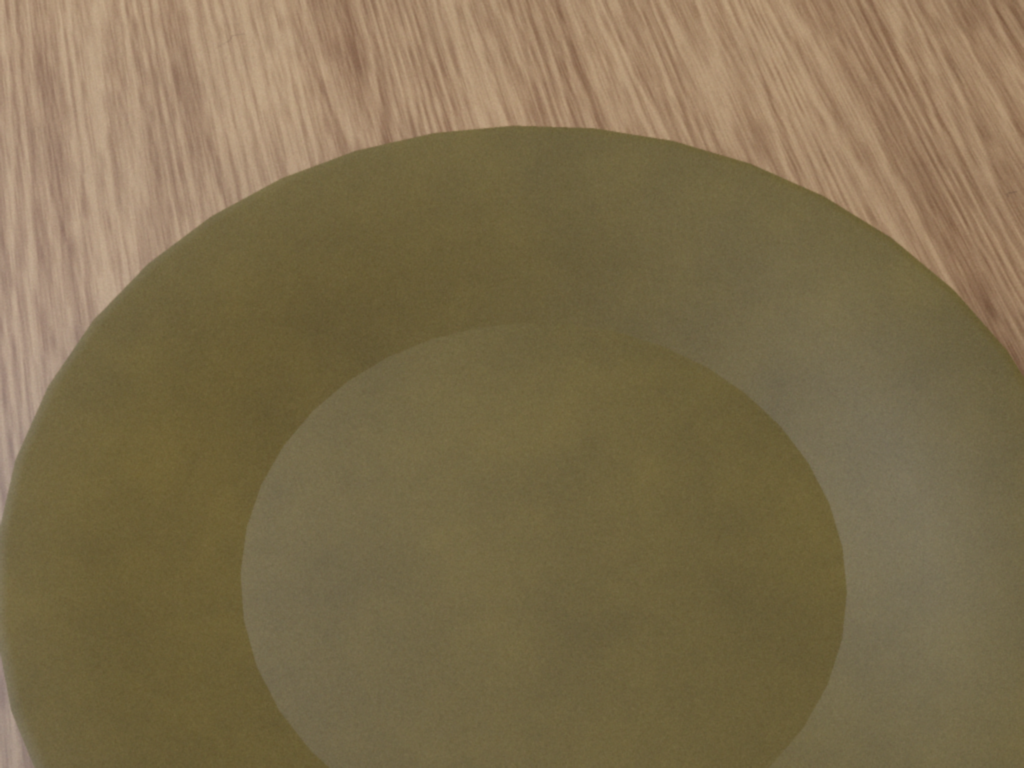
[request] Could you estimate how far the spot at pixel <96, 707> is from the camera?
[reply] Its depth is about 40.5cm.
[request] Compute the depth of the spot at pixel <700, 334> in camera coordinates.
[reply] Roughly 48.8cm.
[request] Taking depth into account, what's the distance between the spot at pixel <738, 644> and the spot at pixel <708, 270>?
[reply] ~11.2cm
[request] For this image, determine the depth of the spot at pixel <388, 479>.
[reply] Looks like 46.1cm.
